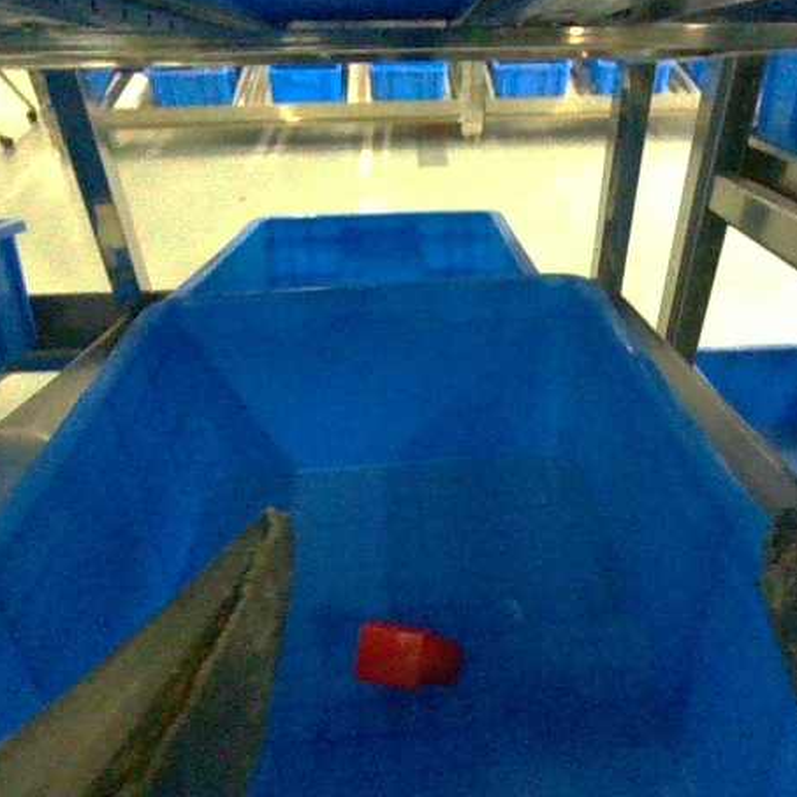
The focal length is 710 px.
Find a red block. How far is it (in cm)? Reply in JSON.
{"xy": [407, 655], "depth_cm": 39.0}
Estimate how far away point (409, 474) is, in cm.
59.8
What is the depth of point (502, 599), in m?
0.475
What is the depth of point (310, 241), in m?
0.951
